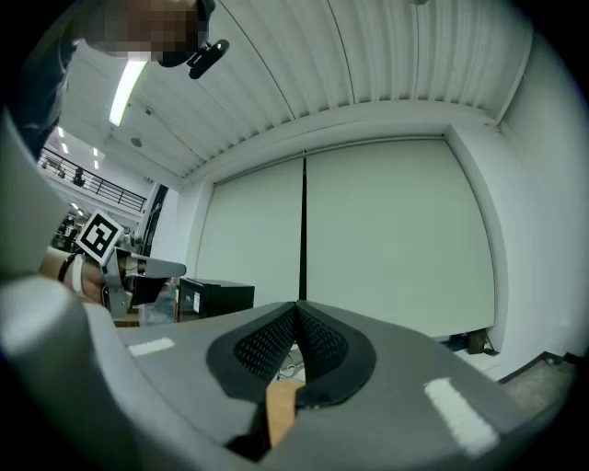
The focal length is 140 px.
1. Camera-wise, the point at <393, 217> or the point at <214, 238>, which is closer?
point at <393, 217>
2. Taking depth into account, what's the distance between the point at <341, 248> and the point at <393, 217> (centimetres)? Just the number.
53
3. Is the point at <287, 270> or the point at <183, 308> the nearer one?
point at <183, 308>
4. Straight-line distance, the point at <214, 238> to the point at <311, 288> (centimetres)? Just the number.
159
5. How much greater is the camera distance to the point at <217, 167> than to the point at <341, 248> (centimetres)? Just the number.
82
